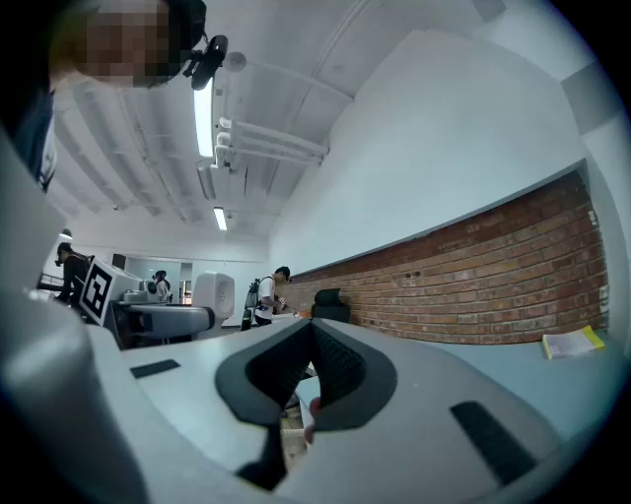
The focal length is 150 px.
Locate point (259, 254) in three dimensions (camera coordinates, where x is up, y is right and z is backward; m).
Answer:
(-0.201, -1.824, -4.761)

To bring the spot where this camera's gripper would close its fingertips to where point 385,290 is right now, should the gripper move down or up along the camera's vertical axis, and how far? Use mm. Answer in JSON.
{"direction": "down", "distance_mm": 279}

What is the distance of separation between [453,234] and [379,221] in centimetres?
48.7

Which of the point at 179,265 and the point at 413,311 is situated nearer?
the point at 413,311

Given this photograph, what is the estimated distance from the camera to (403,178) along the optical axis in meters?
0.821

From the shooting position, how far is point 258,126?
4.389 feet

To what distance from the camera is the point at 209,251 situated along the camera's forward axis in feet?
13.630

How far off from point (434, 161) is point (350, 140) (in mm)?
977

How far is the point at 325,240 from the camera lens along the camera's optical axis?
1674mm

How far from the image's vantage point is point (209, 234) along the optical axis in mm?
4280

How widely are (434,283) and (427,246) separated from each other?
231 millimetres

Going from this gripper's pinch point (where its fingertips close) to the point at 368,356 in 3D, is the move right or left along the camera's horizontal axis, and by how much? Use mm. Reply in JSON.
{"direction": "right", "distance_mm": 31}

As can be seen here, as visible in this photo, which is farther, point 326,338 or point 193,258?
point 193,258

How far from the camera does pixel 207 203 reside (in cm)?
323.4

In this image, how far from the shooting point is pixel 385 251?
1110 mm

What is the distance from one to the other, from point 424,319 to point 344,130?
1923 millimetres

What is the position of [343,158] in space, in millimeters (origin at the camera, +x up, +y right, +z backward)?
(944, 303, -1416)

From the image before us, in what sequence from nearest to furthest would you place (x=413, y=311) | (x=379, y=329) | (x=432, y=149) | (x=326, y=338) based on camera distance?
(x=326, y=338) → (x=432, y=149) → (x=413, y=311) → (x=379, y=329)

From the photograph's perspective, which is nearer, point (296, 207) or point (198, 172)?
point (198, 172)

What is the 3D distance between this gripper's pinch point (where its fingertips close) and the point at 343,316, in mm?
1321

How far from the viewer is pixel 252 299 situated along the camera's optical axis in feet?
6.395

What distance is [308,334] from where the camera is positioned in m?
0.098

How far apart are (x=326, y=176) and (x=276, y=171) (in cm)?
121.8

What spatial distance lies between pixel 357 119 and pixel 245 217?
11.729 ft

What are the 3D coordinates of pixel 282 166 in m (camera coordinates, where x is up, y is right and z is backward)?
(1.411, -0.557, -2.351)

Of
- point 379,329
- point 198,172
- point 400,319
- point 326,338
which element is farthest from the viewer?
point 198,172

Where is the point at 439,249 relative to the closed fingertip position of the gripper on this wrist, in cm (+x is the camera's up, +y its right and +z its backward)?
(4.6, 75.3, -63.4)
